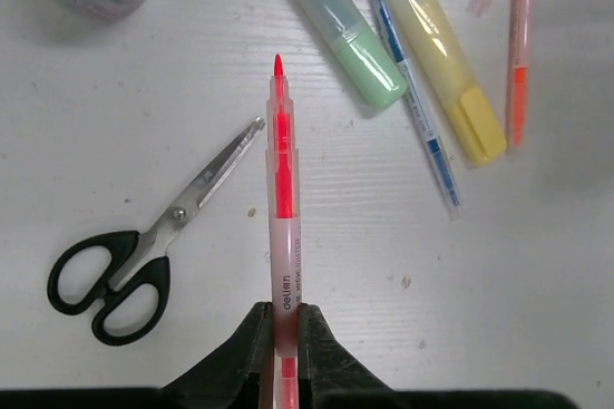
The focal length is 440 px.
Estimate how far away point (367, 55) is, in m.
0.24
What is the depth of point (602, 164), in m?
0.29
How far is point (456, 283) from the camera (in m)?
0.29
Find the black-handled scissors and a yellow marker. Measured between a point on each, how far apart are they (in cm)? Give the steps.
Black-handled scissors: at (134, 250), depth ≈ 24.8 cm
Yellow marker: at (419, 13), depth ≈ 24.2 cm
Difference in the image plane ≈ 20.8 cm
Depth difference = 24.8 − 24.2 = 0.6 cm
Straight-line distance = √(difference in the image plane² + depth difference²) = √(20.8² + 0.6²) = 20.8 cm
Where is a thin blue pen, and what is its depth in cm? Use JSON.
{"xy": [417, 97], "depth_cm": 25.3}
